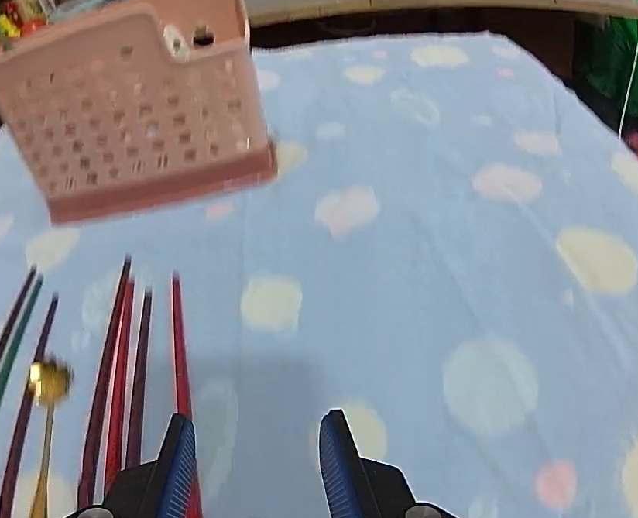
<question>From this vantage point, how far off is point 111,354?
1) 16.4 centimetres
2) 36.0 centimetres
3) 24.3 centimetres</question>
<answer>3</answer>
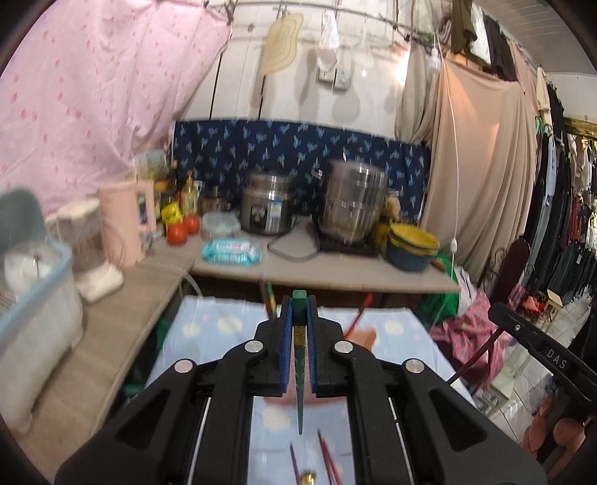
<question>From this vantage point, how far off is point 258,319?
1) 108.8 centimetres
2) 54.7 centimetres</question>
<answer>2</answer>
